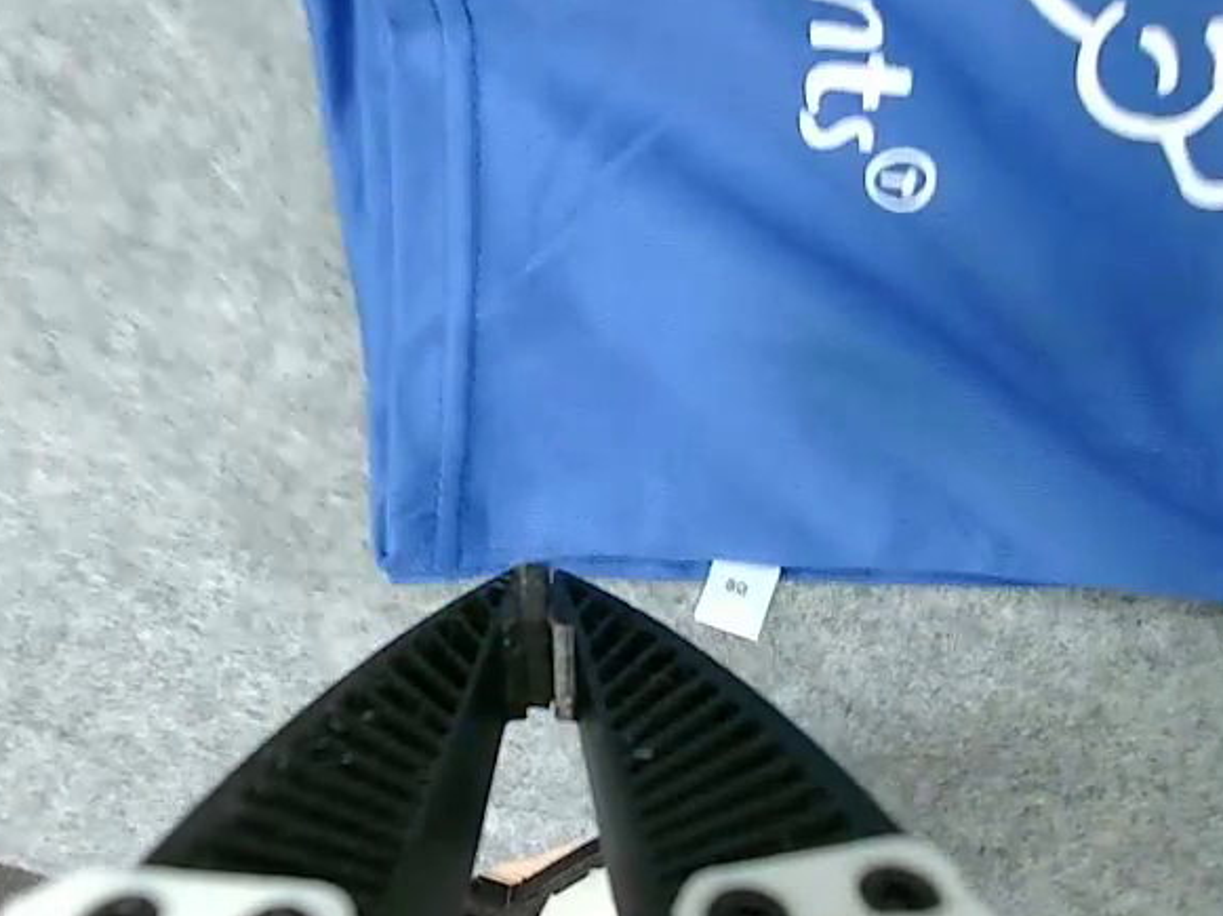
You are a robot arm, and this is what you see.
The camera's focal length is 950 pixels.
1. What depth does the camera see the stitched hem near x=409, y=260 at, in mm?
approximately 196 millimeters
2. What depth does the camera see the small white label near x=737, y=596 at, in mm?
approximately 215 millimeters
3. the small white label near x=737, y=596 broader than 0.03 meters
no
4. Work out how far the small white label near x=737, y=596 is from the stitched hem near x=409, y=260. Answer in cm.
approximately 10.2 centimeters
